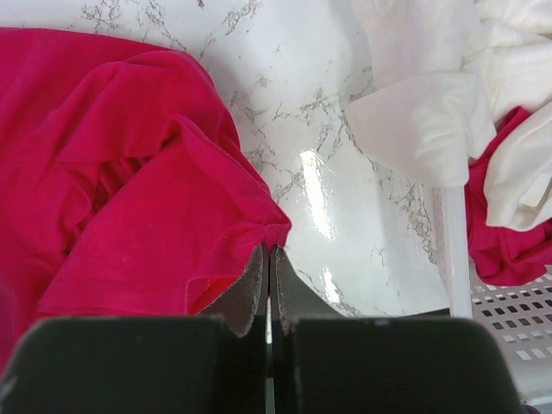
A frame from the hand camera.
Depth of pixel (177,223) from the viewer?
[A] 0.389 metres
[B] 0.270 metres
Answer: B
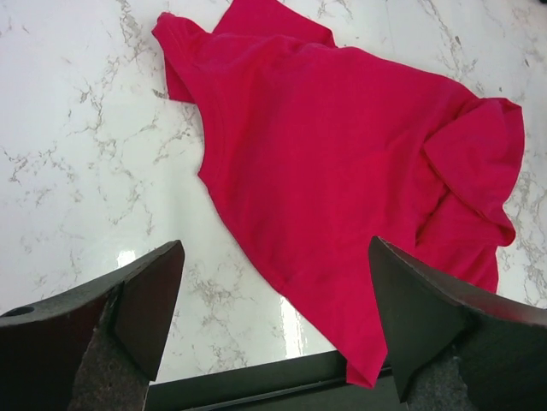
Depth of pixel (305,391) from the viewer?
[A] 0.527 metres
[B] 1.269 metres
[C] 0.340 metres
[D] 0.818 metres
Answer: C
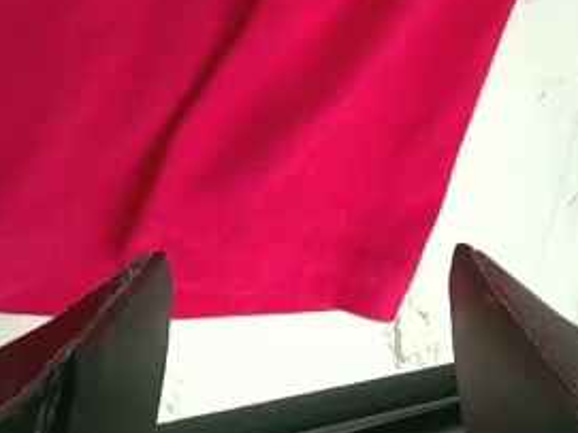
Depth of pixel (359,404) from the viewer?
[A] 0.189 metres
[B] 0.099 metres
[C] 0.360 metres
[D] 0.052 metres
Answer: C
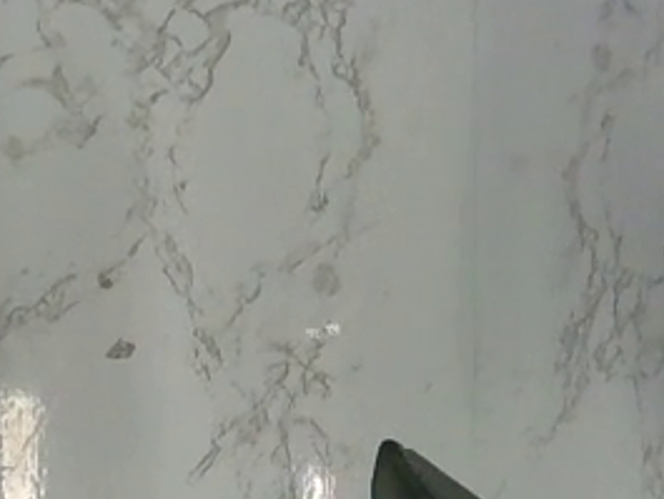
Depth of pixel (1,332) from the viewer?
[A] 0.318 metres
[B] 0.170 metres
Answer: A
